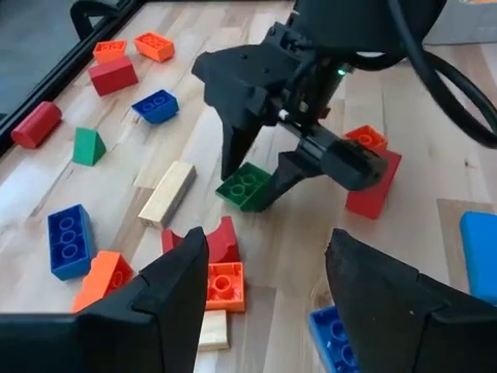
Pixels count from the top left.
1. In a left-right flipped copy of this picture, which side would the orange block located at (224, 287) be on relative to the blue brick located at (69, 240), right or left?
left
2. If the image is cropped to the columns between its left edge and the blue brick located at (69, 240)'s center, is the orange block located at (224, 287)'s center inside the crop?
no
